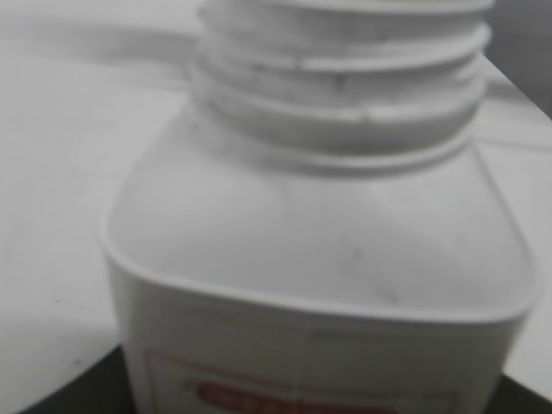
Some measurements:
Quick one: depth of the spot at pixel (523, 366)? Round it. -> That's 15 centimeters.
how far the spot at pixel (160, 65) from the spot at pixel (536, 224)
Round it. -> I get 28 centimeters.
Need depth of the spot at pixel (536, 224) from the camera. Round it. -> It's about 21 centimeters away.
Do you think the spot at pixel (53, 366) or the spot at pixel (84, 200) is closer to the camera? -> The nearer one is the spot at pixel (53, 366).
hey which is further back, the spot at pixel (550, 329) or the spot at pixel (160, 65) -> The spot at pixel (160, 65), by depth.
